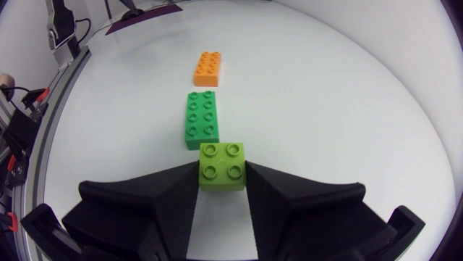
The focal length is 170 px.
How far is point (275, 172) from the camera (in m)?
0.079
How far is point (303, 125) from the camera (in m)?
0.179
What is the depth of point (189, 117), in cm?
15.8
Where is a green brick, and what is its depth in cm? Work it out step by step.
Pixel: (222, 167)
Edges: (222, 143), (222, 191)
Span in the image = 191 - 143 = 48 px
Real span ≈ 3.5 cm
Depth = focal length · real span / span in the image = 170 · 3.5 / 48 = 12.4 cm
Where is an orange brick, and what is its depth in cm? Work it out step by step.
Pixel: (207, 67)
Edges: (196, 68), (219, 69)
Span in the image = √((219 - 196)² + (69 - 68)²) = 23 px
Real span ≈ 3.0 cm
Depth = focal length · real span / span in the image = 170 · 3.0 / 23 = 22.2 cm
